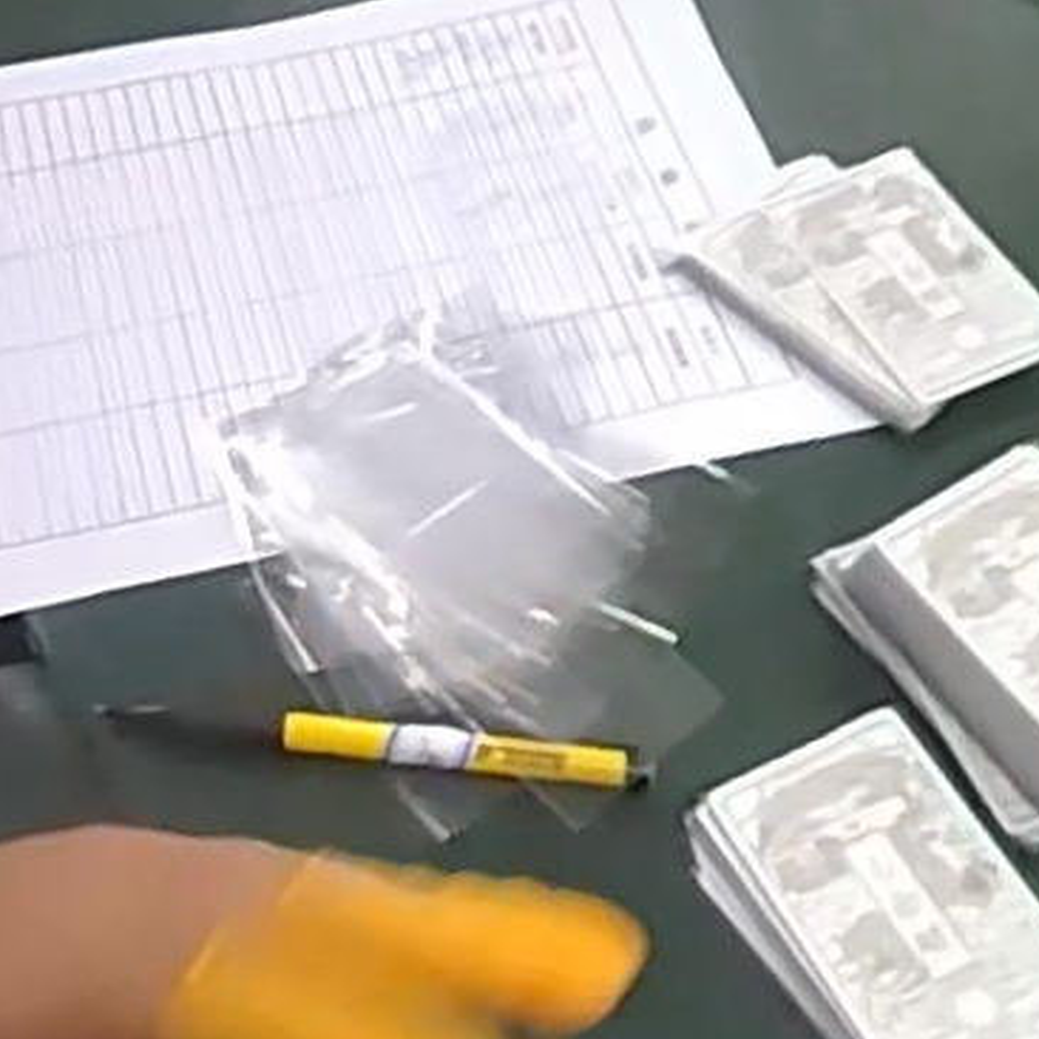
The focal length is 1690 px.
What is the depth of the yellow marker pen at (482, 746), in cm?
41.6
